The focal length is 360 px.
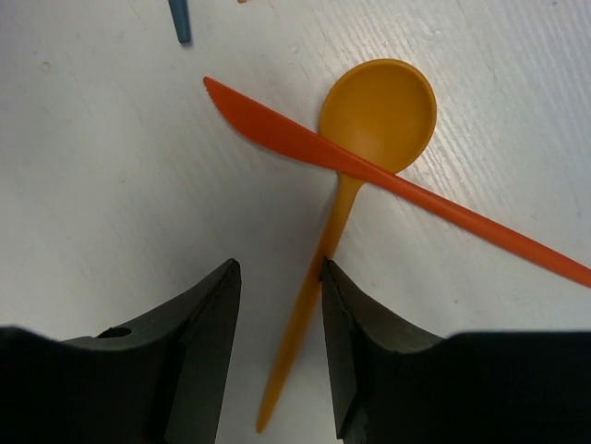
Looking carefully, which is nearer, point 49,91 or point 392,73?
point 392,73

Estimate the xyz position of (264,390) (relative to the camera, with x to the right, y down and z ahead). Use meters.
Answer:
(-0.015, 0.079, 0.175)

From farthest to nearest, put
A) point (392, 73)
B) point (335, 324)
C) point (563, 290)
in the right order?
1. point (563, 290)
2. point (392, 73)
3. point (335, 324)

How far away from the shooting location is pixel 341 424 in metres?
0.09

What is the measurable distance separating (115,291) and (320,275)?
0.10 m

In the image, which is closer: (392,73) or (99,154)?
(392,73)

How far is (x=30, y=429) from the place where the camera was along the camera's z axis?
0.122 feet

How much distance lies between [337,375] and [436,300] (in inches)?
3.10

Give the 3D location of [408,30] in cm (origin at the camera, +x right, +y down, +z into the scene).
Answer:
(4.2, -7.3, 13.3)

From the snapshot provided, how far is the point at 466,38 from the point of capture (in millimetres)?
132

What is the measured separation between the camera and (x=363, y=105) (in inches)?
5.36

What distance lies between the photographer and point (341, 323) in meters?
0.09

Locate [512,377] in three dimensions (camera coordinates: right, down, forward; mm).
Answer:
(19, 13, 31)

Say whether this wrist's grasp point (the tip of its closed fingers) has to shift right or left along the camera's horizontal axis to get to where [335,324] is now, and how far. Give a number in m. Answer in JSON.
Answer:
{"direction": "right", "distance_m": 0.017}

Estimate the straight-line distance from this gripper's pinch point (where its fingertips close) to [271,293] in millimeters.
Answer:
19

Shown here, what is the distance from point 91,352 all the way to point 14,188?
16.2 centimetres

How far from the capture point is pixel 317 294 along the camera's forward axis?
0.523ft

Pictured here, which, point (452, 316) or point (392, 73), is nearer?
point (392, 73)

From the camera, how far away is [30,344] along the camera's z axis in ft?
0.12

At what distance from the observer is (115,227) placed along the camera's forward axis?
163mm

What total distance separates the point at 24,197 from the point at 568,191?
233 millimetres

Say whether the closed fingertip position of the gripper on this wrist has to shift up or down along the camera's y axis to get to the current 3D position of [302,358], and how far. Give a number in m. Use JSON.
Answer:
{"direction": "down", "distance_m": 0.045}

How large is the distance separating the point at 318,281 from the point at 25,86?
150 mm

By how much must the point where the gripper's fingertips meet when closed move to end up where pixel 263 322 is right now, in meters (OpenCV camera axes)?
(-0.008, 0.027, 0.017)

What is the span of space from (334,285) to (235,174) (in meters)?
0.07

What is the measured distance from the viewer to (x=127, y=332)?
0.07m

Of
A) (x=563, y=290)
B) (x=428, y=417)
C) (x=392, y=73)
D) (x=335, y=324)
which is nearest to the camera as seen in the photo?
(x=428, y=417)
